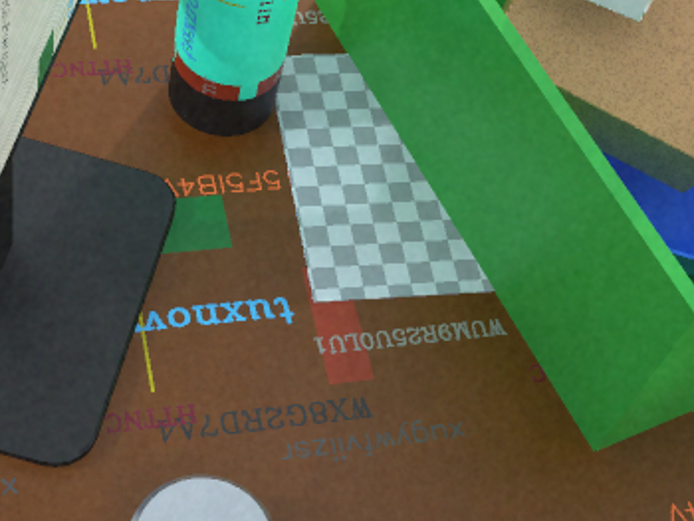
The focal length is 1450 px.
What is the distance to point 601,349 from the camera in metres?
0.874

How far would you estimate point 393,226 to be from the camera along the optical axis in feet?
3.228

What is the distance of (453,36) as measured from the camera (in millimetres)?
918

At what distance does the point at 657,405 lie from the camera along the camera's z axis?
0.896 m

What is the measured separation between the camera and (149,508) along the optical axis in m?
0.807
